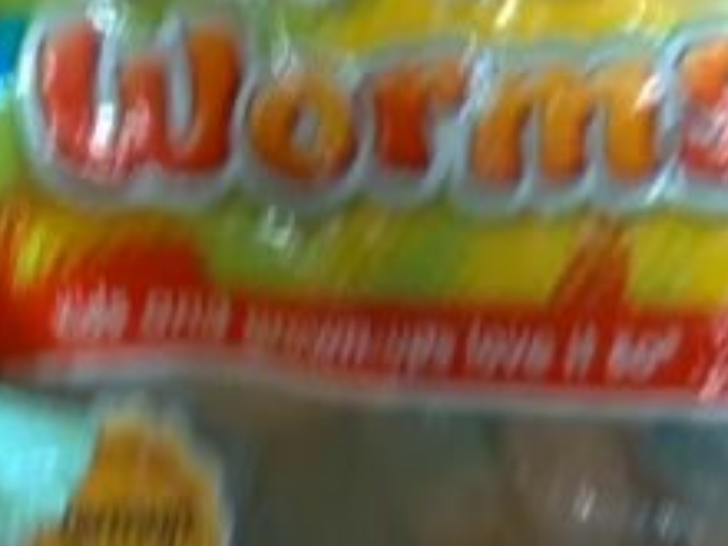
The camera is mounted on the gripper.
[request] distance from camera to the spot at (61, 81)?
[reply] The spot at (61, 81) appears at a camera distance of 3.9 inches.
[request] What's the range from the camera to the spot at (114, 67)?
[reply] Looking through the camera, the spot at (114, 67) is about 3.9 inches away.
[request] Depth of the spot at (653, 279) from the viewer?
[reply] The spot at (653, 279) is at a depth of 3.5 inches.
